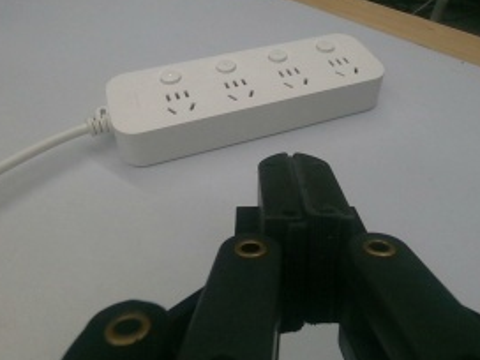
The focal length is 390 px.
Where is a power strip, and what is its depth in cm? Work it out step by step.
Position in the image: (246, 97)
Edges: (112, 125), (381, 63)
Size in the image = √((381 - 112)² + (125 - 63)²) = 276 px
Physical size ≈ 20.3 cm
Depth = focal length × physical size / size in the image = 390 × 20.3 / 276 = 28.7 cm
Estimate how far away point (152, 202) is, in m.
0.241
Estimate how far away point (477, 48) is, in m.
0.412
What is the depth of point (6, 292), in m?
0.199
